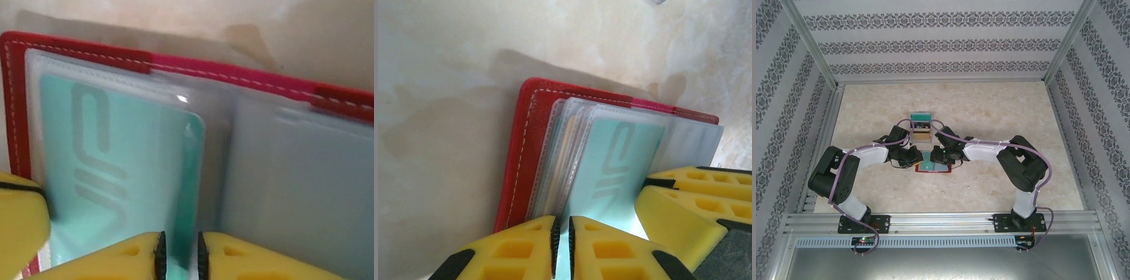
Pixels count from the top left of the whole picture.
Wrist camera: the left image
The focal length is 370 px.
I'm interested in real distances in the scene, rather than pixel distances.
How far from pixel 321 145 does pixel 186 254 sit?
47 mm

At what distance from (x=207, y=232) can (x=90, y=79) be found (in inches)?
2.05

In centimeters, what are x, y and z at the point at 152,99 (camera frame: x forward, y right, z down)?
(9.3, -0.9, -1.1)

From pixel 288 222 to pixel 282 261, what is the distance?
0.014 m

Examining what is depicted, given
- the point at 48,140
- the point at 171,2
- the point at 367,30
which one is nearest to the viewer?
the point at 367,30

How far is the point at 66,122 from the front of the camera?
0.362 feet

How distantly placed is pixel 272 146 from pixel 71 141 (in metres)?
0.061

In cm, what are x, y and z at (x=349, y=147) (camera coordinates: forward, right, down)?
(7.6, 3.4, 0.1)

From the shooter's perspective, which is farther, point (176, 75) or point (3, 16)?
point (3, 16)

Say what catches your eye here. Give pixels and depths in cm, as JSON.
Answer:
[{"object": "teal card", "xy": [116, 163], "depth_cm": 10.4}]

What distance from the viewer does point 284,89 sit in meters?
0.081

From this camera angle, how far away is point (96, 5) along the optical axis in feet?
0.343

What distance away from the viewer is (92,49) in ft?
0.347

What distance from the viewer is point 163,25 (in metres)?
0.095

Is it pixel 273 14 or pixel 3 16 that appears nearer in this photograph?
pixel 273 14

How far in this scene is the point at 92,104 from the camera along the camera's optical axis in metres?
0.103

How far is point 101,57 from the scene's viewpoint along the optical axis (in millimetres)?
104

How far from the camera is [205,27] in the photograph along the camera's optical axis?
8.9cm
